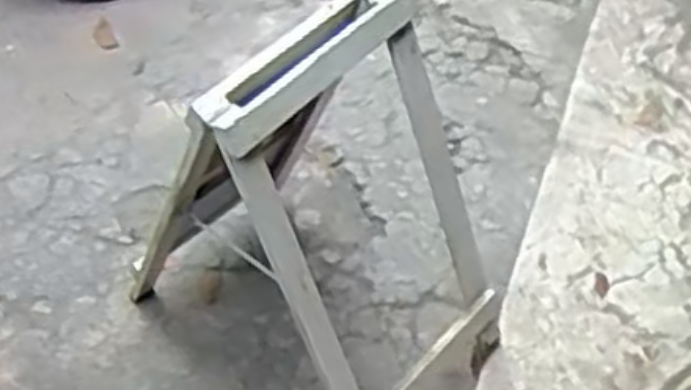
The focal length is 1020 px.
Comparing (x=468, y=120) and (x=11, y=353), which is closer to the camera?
(x=11, y=353)

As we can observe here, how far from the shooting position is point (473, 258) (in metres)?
1.528

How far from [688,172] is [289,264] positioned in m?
0.929

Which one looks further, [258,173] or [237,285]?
[237,285]

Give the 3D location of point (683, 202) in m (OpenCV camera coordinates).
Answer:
(0.596, 0.013, 1.818)

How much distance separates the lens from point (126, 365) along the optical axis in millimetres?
1607

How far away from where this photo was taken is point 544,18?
2.096 metres

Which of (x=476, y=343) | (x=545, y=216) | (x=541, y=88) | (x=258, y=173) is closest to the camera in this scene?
(x=258, y=173)

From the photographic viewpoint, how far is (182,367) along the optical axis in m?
1.600

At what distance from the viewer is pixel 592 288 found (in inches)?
66.72

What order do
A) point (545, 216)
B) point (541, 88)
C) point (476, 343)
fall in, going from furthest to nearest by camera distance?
point (541, 88) > point (545, 216) > point (476, 343)

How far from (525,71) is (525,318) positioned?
1.846 feet

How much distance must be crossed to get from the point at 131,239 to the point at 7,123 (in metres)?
0.359

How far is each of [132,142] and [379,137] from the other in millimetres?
454

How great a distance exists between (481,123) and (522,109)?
8.9cm

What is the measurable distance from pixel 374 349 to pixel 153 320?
363 millimetres

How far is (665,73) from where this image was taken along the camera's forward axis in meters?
2.012

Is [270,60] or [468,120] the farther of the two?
[468,120]

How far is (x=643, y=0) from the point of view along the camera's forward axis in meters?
2.126

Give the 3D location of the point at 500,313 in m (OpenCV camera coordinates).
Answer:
(0.247, 0.189, 1.636)

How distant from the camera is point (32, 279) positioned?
1693 mm

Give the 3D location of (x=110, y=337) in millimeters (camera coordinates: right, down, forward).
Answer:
(-377, 228, 1632)

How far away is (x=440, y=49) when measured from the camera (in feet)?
6.722
